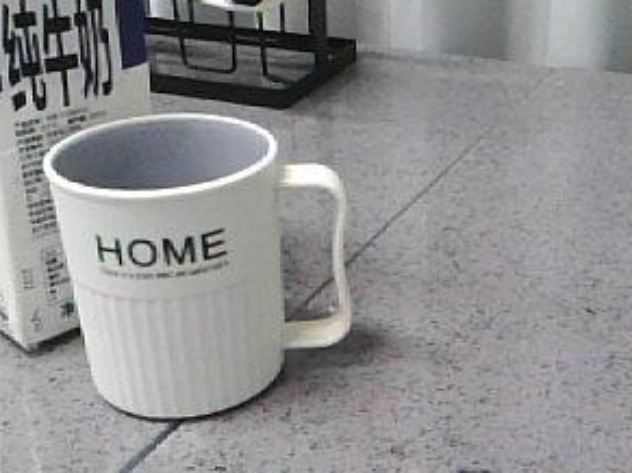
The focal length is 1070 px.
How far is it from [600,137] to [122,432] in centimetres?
38.7

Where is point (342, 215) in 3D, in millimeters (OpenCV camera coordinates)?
(10, -8, 417)

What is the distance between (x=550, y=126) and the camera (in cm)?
68.7

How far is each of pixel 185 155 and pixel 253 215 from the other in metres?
0.059

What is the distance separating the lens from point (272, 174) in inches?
15.36

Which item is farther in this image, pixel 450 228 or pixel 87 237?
pixel 450 228

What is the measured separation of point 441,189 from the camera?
1.979 feet

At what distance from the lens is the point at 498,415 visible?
40.5 centimetres

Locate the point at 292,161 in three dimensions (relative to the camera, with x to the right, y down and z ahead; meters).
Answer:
(-0.014, -0.045, 0.647)

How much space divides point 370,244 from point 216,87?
25.3 cm

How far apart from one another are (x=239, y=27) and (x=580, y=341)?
0.488 meters

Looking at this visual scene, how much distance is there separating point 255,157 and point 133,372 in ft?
0.303

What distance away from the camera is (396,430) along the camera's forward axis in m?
0.401

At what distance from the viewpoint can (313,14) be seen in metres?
0.760

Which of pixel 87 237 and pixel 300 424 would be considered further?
pixel 300 424

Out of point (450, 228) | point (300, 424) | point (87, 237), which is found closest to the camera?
point (87, 237)

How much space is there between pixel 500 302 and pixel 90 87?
199 millimetres

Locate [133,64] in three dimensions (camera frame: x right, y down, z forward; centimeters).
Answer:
(-7.3, -6.9, 44.6)

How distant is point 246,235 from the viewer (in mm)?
387

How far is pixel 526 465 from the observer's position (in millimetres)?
377

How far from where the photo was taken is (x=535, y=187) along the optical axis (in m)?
0.601

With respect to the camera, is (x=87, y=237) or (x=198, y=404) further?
(x=198, y=404)

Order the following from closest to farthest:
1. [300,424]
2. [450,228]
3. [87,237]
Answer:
1. [87,237]
2. [300,424]
3. [450,228]
